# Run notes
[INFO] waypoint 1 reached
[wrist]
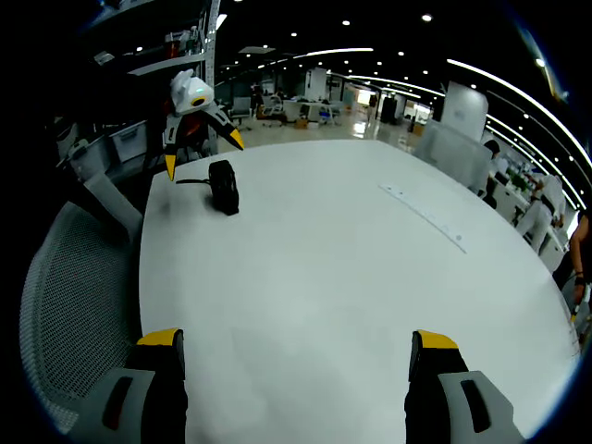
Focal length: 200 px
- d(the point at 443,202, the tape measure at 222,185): 604mm
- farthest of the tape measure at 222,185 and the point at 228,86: the point at 228,86
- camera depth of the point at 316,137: 3366mm
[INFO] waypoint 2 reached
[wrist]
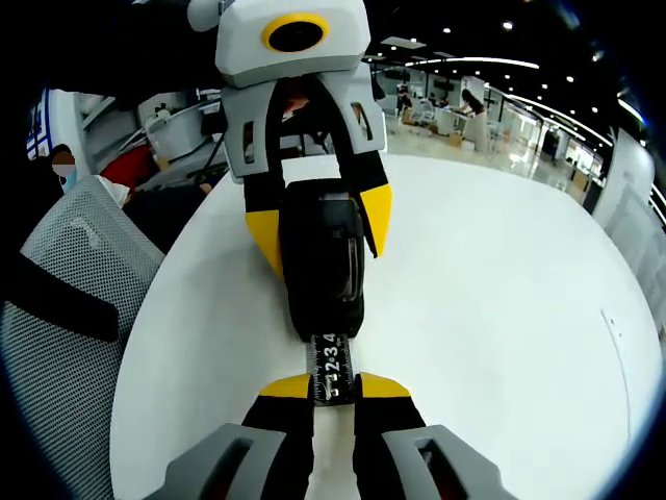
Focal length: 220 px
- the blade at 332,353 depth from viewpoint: 126mm
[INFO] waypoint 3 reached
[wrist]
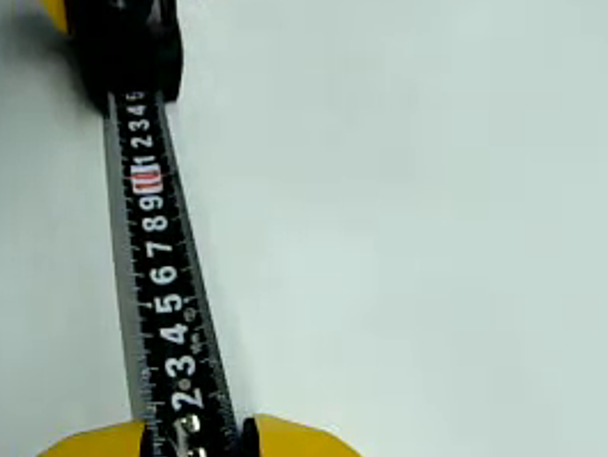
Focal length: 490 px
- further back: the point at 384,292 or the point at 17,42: the point at 17,42
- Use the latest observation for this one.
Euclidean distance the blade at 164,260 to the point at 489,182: 140mm
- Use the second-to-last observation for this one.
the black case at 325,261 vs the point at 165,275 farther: the point at 165,275
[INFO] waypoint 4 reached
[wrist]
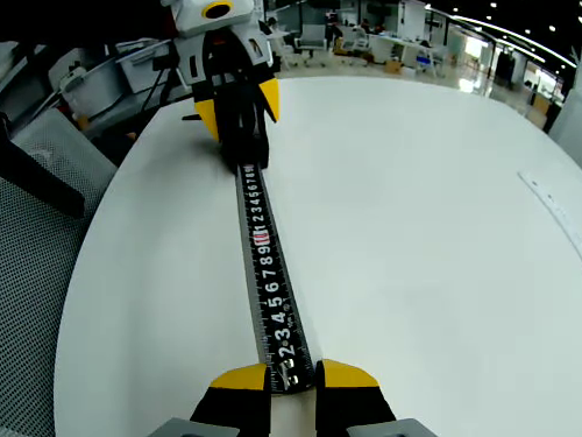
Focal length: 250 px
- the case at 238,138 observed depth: 233mm
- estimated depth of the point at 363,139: 287mm
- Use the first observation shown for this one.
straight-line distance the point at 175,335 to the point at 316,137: 3827mm
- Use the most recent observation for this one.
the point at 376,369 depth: 116mm
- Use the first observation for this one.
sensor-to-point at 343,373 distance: 169mm
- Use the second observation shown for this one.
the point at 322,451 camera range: 95mm
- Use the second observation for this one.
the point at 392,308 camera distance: 164mm
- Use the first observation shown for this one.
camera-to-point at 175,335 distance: 88mm
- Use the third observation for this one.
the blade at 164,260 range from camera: 147mm
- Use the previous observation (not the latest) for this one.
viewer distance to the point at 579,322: 168mm
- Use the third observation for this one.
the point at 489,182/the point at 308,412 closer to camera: the point at 308,412
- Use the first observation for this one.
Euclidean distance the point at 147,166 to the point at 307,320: 1144mm
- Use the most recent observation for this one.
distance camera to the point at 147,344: 130mm
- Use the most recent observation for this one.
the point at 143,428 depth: 89mm
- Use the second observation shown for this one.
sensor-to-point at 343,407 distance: 114mm
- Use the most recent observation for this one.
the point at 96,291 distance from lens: 157mm
